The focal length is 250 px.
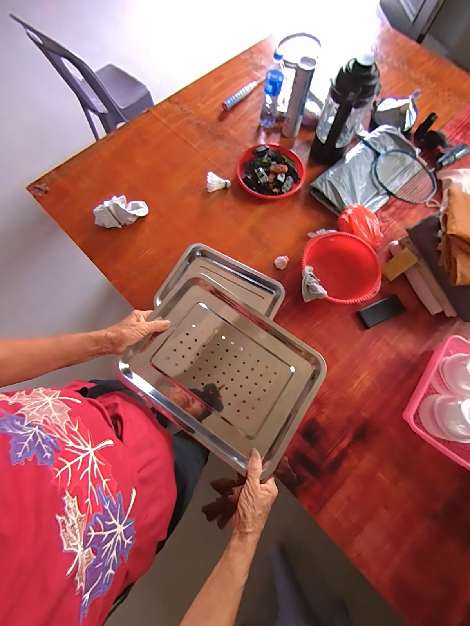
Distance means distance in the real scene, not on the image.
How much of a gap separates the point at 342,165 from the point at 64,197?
40.52 inches

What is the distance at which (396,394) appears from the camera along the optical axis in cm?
72.4

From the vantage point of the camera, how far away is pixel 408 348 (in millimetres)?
762

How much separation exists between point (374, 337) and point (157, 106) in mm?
1243

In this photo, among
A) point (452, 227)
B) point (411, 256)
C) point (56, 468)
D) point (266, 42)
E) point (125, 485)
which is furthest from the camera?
point (266, 42)

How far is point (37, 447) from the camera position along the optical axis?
0.230 metres

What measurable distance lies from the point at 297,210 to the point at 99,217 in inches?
27.09

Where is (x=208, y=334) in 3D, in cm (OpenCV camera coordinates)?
(-5.5, 4.4, 50.3)

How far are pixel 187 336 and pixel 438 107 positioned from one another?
4.945 feet

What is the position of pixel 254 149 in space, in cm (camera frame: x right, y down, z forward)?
(7.5, -63.3, 95.3)

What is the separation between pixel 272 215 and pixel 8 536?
933 millimetres

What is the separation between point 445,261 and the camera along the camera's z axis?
2.276 ft

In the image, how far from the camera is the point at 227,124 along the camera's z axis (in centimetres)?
102.6

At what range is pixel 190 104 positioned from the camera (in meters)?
1.042

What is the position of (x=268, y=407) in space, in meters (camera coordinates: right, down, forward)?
(0.065, 0.181, 0.471)

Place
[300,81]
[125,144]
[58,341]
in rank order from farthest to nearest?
[125,144], [300,81], [58,341]

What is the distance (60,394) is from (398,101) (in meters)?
1.501

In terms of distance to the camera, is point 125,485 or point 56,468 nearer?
point 56,468

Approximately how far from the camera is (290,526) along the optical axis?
1.251 metres

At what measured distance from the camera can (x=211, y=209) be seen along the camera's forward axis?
89.5cm

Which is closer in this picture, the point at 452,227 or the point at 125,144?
the point at 452,227

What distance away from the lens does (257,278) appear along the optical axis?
79.8 cm

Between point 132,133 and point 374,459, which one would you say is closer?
point 374,459
